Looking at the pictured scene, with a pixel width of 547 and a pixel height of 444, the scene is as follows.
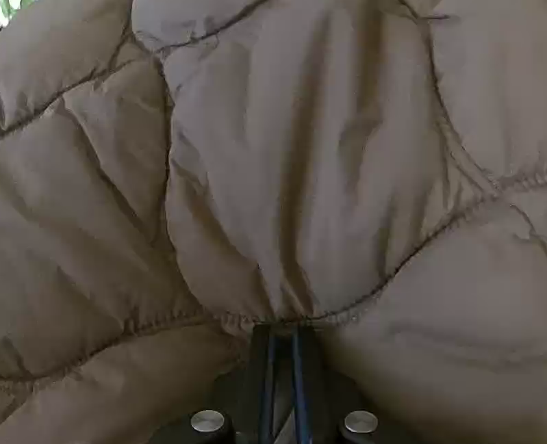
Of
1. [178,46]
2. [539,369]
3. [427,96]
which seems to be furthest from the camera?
[178,46]

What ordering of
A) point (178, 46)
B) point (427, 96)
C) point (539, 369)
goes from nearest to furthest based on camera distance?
point (539, 369) → point (427, 96) → point (178, 46)

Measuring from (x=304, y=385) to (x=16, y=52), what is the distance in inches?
7.09

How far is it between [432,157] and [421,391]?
0.06m

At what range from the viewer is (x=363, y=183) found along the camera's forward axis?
10.7cm

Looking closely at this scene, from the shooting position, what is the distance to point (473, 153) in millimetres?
102

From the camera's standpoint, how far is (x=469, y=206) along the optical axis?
101 mm

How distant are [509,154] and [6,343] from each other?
0.517ft

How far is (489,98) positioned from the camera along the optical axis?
0.334 feet

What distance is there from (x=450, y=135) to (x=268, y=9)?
7.2cm

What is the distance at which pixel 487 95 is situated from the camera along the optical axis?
0.335 ft

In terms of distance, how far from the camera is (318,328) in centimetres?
10.9

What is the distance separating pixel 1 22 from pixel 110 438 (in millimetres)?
416

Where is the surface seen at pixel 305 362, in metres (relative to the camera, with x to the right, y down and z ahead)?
(0.007, 0.033, 0.094)

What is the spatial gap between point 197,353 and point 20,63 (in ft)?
0.47

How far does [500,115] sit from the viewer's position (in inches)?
3.92

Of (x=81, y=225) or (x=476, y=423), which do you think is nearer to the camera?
(x=476, y=423)

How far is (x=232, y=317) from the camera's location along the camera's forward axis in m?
0.12

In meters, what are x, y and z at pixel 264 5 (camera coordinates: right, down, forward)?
(-0.003, -0.072, 0.128)

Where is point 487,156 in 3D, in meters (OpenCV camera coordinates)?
(0.056, -0.018, 0.100)

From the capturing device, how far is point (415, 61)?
4.41 inches

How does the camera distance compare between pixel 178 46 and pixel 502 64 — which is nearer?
pixel 502 64

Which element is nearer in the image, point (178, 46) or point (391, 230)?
point (391, 230)
